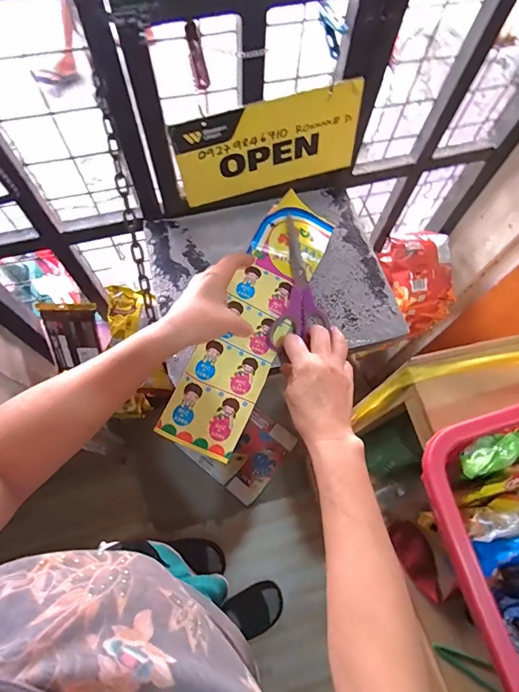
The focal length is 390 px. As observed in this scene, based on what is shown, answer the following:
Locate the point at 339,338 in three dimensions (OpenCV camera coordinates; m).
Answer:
(0.090, -0.009, 0.443)

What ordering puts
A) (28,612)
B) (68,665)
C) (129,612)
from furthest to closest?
(129,612), (28,612), (68,665)

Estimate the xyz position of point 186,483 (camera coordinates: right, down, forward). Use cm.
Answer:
(-23.7, 44.6, 127.0)

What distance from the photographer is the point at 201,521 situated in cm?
122.8

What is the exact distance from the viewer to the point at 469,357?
1.636 feet

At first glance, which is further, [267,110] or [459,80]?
[459,80]

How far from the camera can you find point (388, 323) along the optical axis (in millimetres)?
492

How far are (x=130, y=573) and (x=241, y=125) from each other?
1.474 ft

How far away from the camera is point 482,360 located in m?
0.493

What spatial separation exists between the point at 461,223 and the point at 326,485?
26.35 inches

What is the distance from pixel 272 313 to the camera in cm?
48.7

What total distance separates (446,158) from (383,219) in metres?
0.137

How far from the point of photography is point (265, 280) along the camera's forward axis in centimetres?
49.8

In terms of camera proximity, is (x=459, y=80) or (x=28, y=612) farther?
(x=459, y=80)

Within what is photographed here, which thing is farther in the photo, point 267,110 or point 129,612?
point 267,110

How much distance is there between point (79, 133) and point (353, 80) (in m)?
0.314

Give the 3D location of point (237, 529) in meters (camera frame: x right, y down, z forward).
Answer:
(-0.069, 0.576, 1.227)

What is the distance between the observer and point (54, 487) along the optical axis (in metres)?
1.206

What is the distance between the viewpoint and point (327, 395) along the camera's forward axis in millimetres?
393

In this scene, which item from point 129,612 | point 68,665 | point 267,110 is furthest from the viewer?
point 267,110

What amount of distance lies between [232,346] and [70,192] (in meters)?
0.292

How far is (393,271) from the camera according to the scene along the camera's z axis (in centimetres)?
77.4

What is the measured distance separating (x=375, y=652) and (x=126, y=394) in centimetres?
29.4
